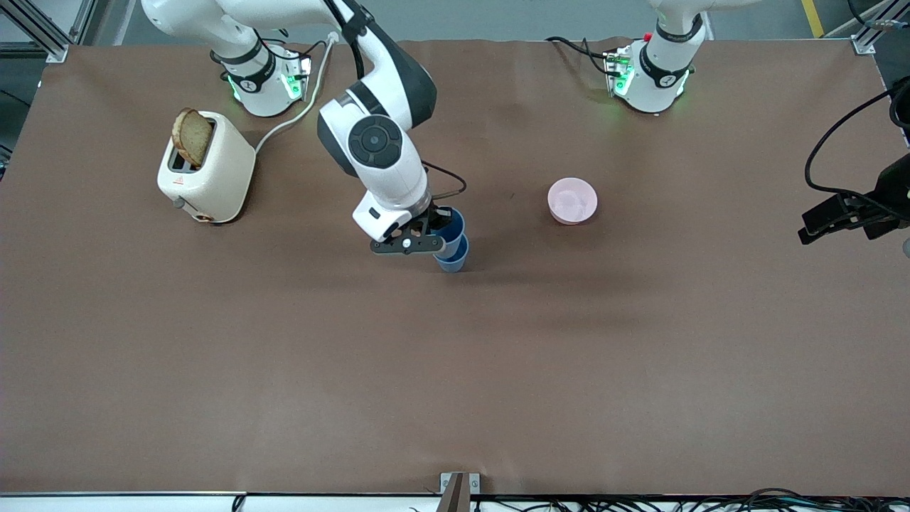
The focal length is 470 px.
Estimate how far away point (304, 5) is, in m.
0.626
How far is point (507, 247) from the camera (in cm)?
114.8
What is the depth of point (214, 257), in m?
1.161
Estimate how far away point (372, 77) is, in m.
0.643
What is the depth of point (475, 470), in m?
0.967
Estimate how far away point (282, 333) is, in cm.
108.7
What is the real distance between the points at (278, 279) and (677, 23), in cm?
107.5
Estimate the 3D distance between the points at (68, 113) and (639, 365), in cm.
165.4
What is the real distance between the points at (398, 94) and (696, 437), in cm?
91.2
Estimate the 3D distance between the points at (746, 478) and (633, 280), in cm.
45.9
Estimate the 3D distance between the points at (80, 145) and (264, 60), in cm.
58.9
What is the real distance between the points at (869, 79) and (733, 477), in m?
1.179
